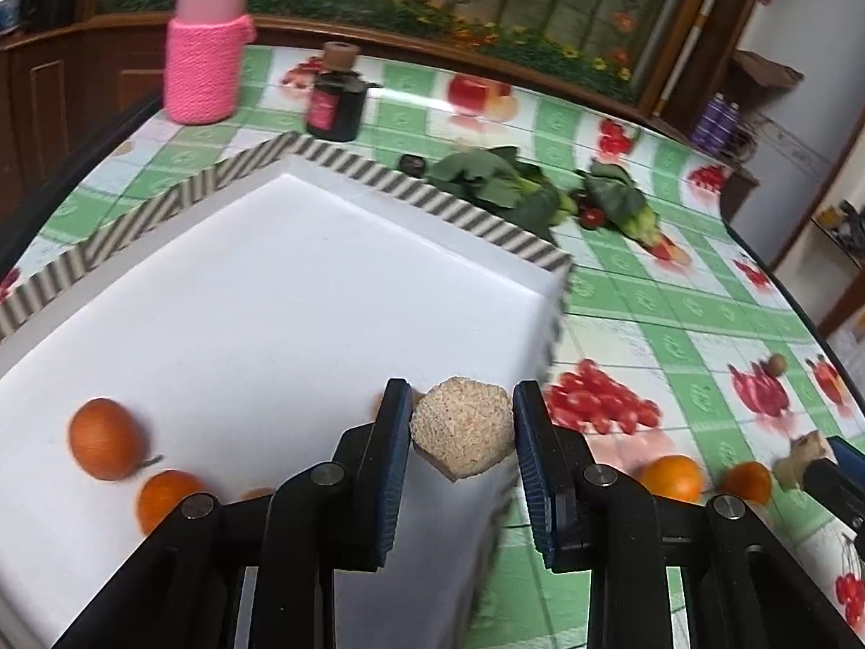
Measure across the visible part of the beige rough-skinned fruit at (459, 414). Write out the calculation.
Real span ≈ 2.8 cm
Opposite edges: (449, 378), (477, 475)
Span in pixels = √((477 − 449)² + (475 − 378)²) = 101 px
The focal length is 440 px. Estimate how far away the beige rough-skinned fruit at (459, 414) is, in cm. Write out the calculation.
Distance from the camera = focal length × real span / span in pixels = 440 × 2.8 / 101 = 12.2 cm
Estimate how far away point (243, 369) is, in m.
0.180
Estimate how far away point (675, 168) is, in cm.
57.9
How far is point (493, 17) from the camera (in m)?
1.094
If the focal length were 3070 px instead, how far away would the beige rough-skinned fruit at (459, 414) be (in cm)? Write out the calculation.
Distance from the camera = focal length × real span / span in pixels = 3070 × 2.8 / 101 = 85.1 cm
